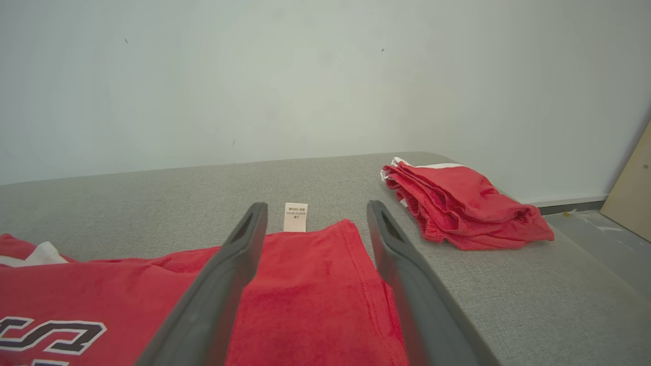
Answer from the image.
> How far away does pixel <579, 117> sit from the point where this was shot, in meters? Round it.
0.69 m
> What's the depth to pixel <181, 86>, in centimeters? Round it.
56 cm
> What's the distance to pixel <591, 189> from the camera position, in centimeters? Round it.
81 cm
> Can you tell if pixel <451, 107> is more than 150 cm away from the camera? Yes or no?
no
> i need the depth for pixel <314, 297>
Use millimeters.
202 mm
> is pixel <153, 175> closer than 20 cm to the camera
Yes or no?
no
